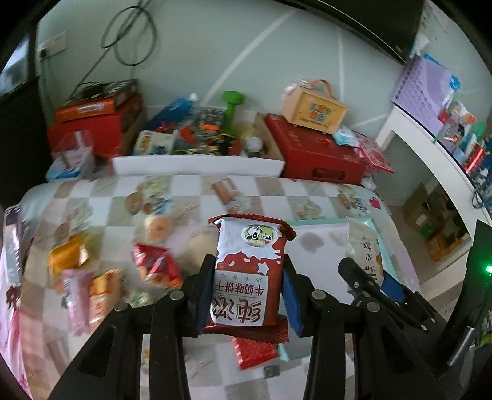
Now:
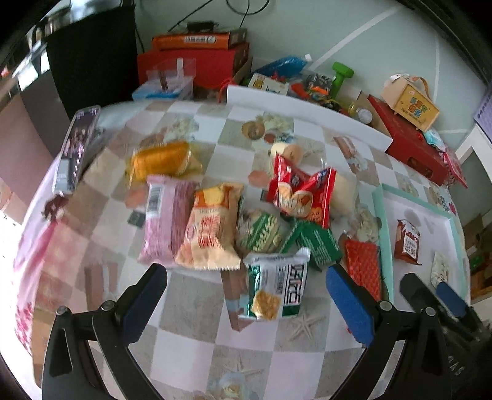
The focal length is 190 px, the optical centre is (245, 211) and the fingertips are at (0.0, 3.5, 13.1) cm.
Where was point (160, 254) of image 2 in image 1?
[83, 330]
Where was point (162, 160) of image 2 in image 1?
[66, 258]
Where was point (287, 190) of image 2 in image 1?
[143, 273]
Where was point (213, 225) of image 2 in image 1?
[102, 308]
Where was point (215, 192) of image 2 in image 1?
[101, 280]
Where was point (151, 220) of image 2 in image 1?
[71, 306]
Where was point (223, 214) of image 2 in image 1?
[107, 298]
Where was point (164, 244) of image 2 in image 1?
[83, 323]
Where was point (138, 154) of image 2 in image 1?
[51, 253]
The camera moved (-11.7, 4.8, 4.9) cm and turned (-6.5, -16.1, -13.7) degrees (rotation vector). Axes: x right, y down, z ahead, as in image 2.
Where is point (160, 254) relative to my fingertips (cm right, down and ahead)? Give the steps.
Match in image 1: (83, 330)
Lens distortion: too large to triangulate
Depth by eye ≈ 17.3 cm
Right of the camera ≈ -8.5 cm
Down from the camera ≈ 4.3 cm
Offset = (right, down, depth) - fingertips = (-8.5, 4.3, 17.3) - (0.0, 3.5, 13.1) = (-8.5, 0.8, 4.2) cm
Between the fingers? no
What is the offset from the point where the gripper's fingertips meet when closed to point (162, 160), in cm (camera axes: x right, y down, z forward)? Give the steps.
Match in image 1: (66, 258)
Lens distortion: too large to triangulate
Depth by eye ≈ 21.1 cm
Right of the camera ≈ -10.1 cm
Down from the camera ≈ -6.3 cm
Offset = (right, down, depth) - fingertips = (-10.1, -6.3, 21.1) - (0.0, 3.5, 13.1) = (-10.1, -9.8, 8.0) cm
Between the fingers? no
